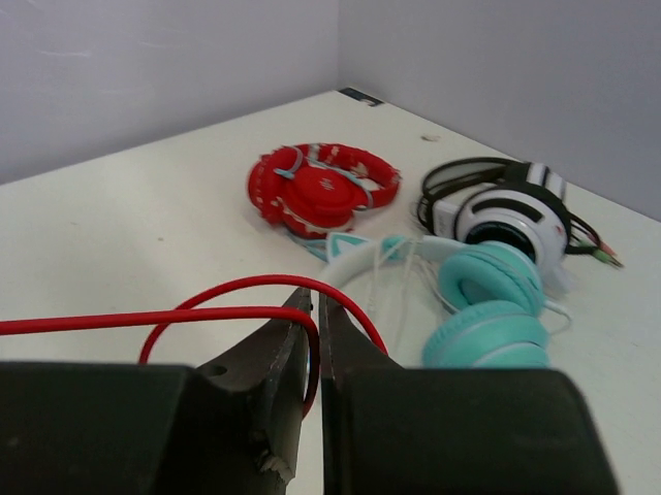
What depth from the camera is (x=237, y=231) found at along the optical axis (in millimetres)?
473

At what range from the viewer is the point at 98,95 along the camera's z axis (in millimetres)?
588

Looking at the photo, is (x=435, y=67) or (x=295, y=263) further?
(x=435, y=67)

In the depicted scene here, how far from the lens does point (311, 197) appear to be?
1.398 ft

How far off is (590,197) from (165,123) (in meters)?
0.649

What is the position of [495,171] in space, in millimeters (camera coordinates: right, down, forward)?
(178, -89, 436)

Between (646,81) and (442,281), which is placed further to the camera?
(646,81)

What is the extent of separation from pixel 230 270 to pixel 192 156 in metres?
0.270

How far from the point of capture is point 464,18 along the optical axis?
1.914 ft

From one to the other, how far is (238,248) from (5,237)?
0.903 ft

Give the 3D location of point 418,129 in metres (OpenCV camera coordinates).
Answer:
(0.148, -0.210, 0.681)

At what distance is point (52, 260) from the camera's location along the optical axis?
43.6 cm

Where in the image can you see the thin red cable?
(104,323)

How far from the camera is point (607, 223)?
48.5 cm

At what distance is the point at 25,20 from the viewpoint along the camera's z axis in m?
0.499

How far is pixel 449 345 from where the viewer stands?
0.279 meters

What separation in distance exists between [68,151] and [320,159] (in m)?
0.382

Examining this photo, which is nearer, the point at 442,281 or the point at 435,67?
the point at 442,281
